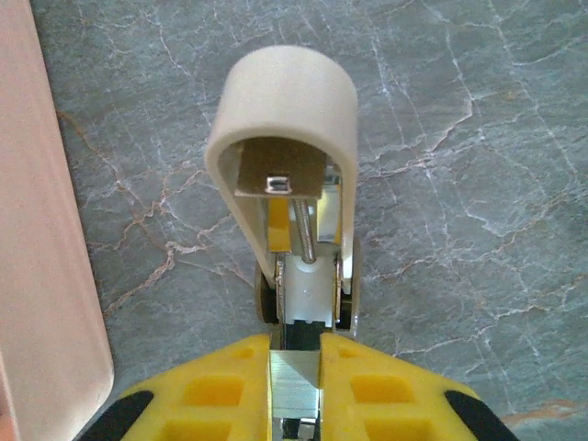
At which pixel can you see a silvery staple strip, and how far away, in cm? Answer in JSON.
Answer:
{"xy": [294, 390], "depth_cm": 9.3}

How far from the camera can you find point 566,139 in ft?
0.339

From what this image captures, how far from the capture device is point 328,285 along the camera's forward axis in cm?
9.4

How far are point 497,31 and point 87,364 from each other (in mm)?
160

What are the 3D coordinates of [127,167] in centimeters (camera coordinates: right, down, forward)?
(-5.9, -1.7, 12.3)

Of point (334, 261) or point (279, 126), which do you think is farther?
point (334, 261)

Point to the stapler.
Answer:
(294, 138)

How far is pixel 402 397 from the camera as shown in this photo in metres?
0.069

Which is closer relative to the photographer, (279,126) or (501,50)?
(279,126)

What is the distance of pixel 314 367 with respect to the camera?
0.093m

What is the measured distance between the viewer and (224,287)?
4.75 inches

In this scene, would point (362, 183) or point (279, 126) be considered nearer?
point (279, 126)

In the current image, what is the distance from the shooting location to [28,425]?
0.282 feet

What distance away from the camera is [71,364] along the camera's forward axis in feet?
0.342

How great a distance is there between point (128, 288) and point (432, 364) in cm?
10.5

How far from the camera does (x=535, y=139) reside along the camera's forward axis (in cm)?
10.5

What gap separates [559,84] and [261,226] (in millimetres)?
96

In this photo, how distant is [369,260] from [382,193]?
0.070ft

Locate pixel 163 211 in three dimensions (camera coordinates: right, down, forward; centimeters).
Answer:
(-4.6, -0.2, 12.2)
